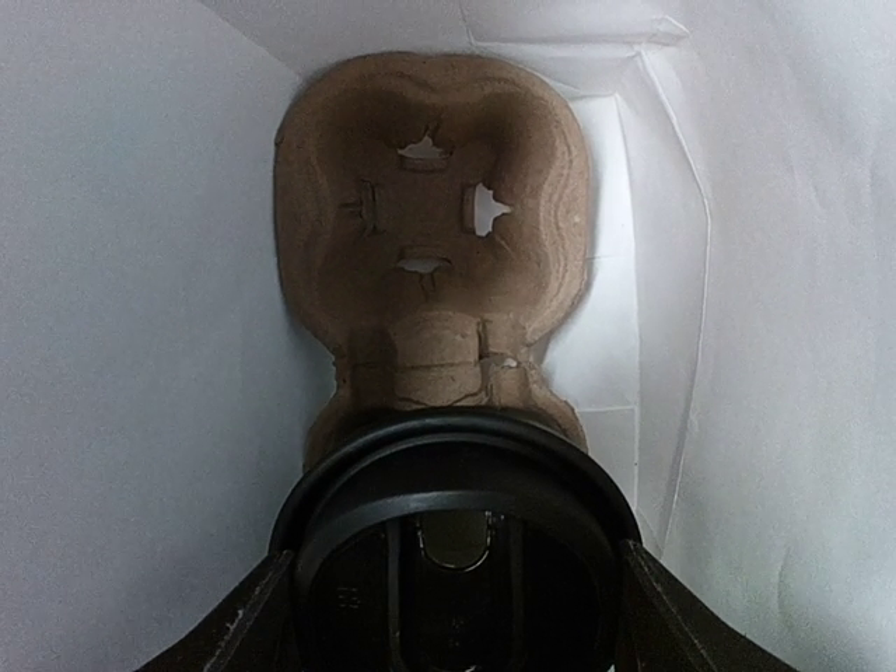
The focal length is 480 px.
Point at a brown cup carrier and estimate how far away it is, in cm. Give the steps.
Position in the image: (430, 307)
Edges: (280, 265), (587, 243)
Apparent span = √((587 − 280)² + (265 − 243)²) = 308 px
Real span ≈ 9.3 cm
Distance from the camera = focal length × real span / apparent span = 480 × 9.3 / 308 = 14.5 cm
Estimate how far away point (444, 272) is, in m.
0.14
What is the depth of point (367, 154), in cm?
14.1
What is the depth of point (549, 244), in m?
0.14
